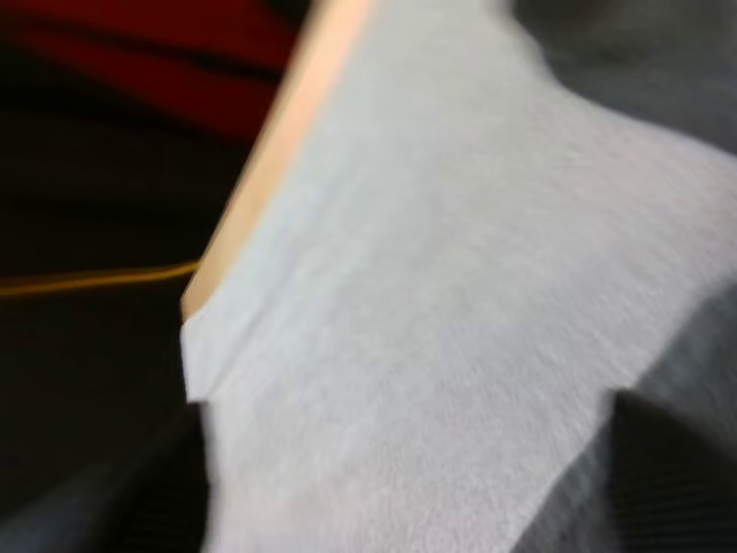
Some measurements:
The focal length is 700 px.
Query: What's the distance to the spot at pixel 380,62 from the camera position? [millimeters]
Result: 433 millimeters
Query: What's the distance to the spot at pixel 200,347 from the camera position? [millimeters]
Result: 699 millimeters
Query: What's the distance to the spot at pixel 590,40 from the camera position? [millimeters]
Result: 259 millimeters
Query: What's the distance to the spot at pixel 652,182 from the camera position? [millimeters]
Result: 255 millimeters
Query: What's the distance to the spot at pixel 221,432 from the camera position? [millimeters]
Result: 626 millimeters
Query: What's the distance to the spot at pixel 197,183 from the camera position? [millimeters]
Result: 1191 millimeters
